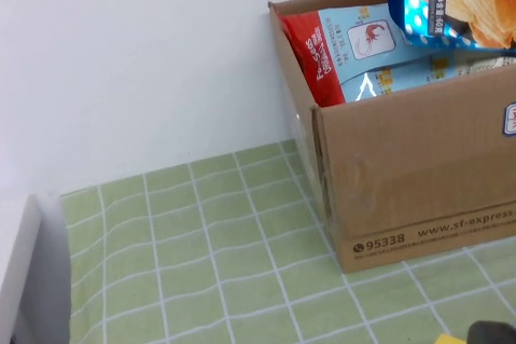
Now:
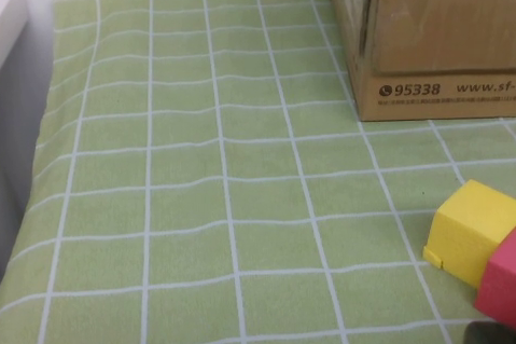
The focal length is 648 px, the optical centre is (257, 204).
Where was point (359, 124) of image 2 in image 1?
[343, 276]
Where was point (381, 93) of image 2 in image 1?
[355, 250]
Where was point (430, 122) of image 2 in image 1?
[403, 263]
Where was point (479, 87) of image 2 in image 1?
[438, 229]
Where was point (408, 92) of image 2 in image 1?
[378, 245]
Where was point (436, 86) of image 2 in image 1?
[401, 236]
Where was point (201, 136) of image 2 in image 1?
[210, 317]
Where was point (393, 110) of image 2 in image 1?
[369, 260]
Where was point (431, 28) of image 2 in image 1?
[383, 198]
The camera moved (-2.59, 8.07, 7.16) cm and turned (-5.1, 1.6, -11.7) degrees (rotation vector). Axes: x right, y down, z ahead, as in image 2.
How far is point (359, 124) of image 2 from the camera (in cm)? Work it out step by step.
Same point in image 1: (343, 276)
Lens distortion: small
Without the rotation = (343, 276) rotated by (5.1, -1.6, 11.7) degrees = (314, 232)
Disparity in y = 232 − 124 = 108 px
Pixels from centre = 232 − 204 = 28 px
Depth = (focal length × move down − pixels from centre × move ahead) / disparity = (648 × 8.07 − 28 × 7.16) / 108 = (5229.36 − 200.48) / 108 = 5028.88 / 108 = 46.6 cm
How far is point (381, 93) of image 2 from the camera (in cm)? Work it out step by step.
Same point in image 1: (355, 250)
Lens distortion: small
Without the rotation = (355, 250) rotated by (5.1, -1.6, 11.7) degrees = (331, 210)
Disparity in y = 210 − 93 = 117 px
Pixels from centre = 210 − 204 = 6 px
Depth = (focal length × move down − pixels from centre × move ahead) / disparity = (648 × 8.07 − 6 × 7.16) / 117 = (5229.36 − 42.96) / 117 = 5186.4 / 117 = 44.3 cm
